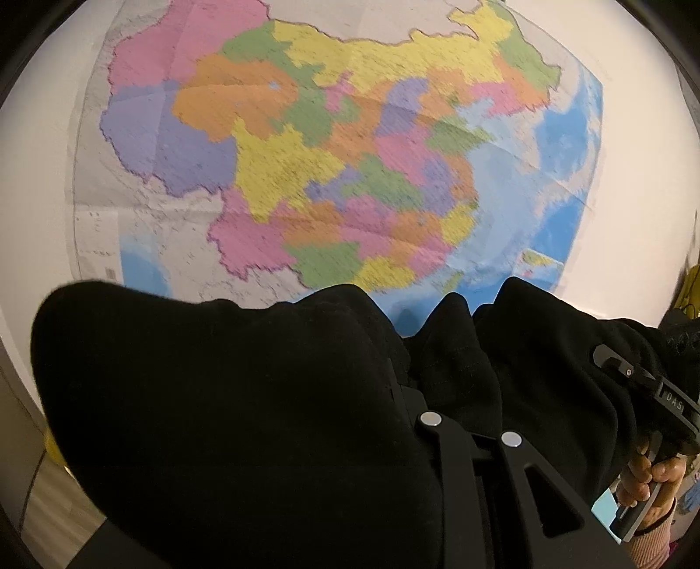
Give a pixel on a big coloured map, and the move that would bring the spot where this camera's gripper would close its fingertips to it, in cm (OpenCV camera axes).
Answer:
(328,166), offset (-2.7, -18.5, 15.5)

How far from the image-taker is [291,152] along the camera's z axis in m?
0.274

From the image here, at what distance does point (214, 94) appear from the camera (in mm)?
227

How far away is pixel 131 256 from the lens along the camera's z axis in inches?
11.92

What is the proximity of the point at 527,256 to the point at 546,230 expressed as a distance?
5.7 centimetres

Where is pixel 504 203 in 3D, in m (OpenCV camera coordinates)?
(0.213, -0.131, 0.319)

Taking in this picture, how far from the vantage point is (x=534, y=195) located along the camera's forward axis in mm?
314

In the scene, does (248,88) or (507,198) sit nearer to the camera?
(248,88)

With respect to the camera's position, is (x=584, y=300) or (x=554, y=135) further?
(x=584, y=300)

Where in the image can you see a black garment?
(228, 420)

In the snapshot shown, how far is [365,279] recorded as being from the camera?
356 mm

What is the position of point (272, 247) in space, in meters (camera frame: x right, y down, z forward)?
(-0.100, -0.063, 0.325)

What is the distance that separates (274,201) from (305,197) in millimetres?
38

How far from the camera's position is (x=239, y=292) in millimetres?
348

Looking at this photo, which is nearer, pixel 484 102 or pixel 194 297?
pixel 484 102

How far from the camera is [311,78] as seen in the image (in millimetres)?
234

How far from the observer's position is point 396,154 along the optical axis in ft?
0.931

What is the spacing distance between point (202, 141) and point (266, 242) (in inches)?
6.29

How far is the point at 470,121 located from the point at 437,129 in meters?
0.051
